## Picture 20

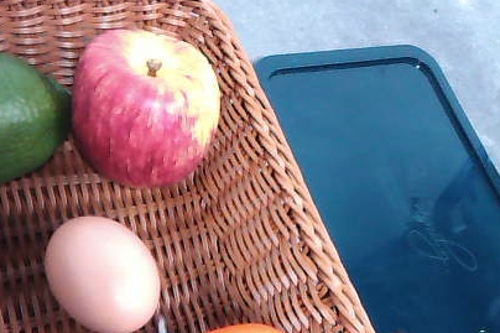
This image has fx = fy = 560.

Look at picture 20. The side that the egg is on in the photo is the left.
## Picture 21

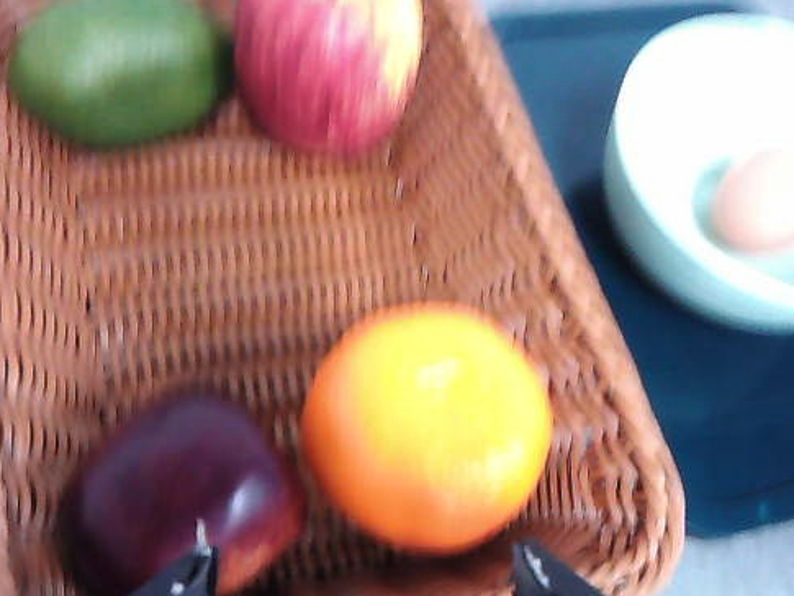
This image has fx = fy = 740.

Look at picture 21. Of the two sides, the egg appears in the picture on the right.
